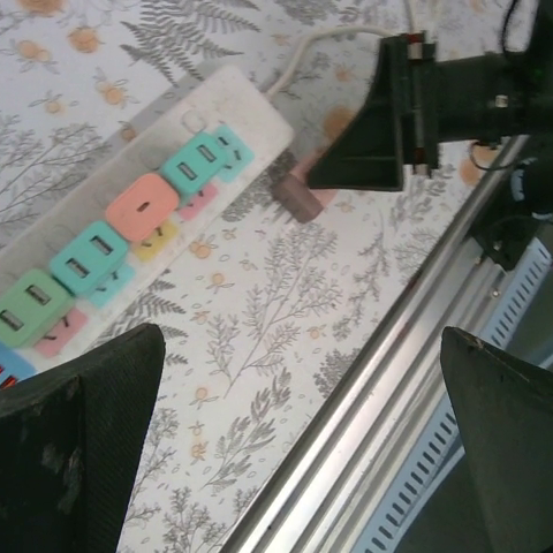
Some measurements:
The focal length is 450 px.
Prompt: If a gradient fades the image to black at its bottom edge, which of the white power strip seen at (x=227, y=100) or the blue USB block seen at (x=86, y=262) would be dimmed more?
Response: the blue USB block

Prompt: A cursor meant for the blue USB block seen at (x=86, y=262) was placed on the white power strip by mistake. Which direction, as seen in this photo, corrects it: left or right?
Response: left

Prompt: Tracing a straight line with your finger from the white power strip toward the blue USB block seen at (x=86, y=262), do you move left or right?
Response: left

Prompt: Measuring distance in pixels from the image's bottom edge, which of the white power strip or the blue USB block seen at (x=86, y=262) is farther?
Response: the white power strip

